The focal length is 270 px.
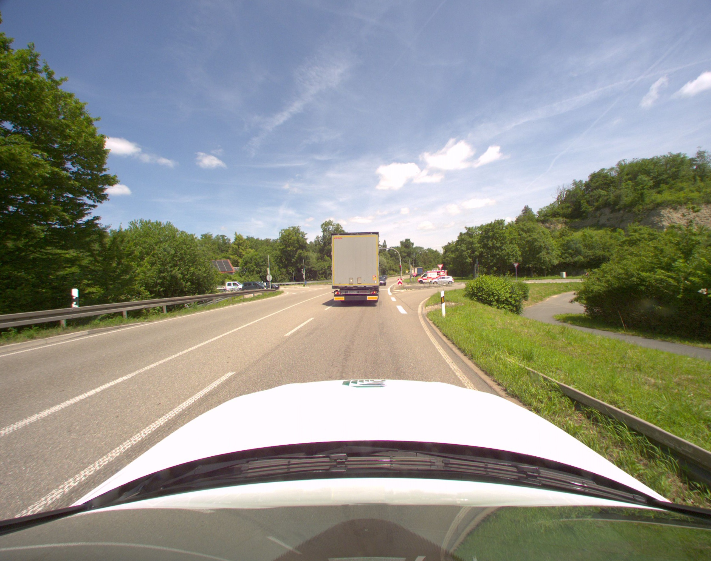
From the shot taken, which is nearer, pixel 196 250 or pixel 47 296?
pixel 47 296

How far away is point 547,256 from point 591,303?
4626cm

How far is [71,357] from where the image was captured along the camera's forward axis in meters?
5.47

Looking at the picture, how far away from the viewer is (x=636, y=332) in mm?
11882

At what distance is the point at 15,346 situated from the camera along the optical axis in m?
6.07

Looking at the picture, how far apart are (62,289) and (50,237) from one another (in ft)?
6.35

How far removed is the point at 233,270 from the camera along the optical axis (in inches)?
2982

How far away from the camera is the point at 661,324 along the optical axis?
11.5m

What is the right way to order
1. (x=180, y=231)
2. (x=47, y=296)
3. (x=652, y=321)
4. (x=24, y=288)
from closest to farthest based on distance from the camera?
(x=47, y=296) < (x=24, y=288) < (x=652, y=321) < (x=180, y=231)

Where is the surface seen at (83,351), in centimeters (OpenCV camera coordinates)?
(-620, 160, 596)

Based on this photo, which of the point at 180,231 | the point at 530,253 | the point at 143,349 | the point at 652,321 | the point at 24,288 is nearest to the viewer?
the point at 143,349

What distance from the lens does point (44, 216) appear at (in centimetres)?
867

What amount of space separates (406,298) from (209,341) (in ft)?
47.8

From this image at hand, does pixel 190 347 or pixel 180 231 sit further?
pixel 180 231

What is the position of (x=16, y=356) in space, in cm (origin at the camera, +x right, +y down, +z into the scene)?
(-715, 160, 553)

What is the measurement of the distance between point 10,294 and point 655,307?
76.2 feet

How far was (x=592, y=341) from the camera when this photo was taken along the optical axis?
7.07 metres

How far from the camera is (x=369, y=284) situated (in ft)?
46.3

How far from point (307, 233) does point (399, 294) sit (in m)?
49.2

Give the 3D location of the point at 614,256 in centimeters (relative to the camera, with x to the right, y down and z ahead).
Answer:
(1523, -131, 1596)

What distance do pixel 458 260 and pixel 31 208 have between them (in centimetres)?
6456

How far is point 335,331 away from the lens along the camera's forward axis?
7745mm

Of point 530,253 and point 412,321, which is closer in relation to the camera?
point 412,321
